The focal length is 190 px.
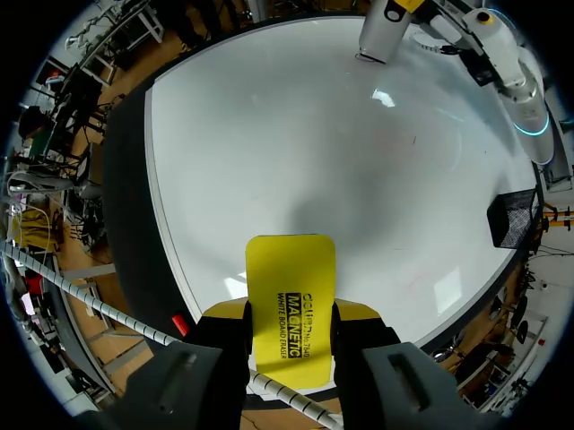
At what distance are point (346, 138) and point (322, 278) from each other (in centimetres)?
16.2

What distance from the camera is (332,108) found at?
195 mm

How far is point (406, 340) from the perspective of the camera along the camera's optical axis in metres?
0.178

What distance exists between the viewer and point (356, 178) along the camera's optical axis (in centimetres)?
19.0

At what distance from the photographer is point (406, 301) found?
18.1 centimetres

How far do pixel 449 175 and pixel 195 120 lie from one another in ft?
1.150

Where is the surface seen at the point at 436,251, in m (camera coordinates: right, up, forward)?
(0.179, -0.040, 0.181)

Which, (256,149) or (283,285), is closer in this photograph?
(283,285)

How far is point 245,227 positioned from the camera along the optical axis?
194 millimetres

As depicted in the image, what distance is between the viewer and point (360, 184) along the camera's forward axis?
19.0 cm

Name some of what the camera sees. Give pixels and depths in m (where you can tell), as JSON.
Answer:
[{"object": "whiteboard", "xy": [314, 134], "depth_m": 0.195}, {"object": "probe", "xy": [386, 30]}, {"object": "eraser", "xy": [289, 279], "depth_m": 0.097}]

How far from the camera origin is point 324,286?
0.315 feet

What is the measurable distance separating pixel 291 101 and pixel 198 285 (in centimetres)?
24.7

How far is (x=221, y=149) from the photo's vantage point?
7.87 inches

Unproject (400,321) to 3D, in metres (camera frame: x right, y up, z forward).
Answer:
(0.135, -0.126, 0.181)

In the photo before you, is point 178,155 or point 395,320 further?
point 178,155

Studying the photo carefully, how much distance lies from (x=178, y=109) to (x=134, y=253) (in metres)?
0.223
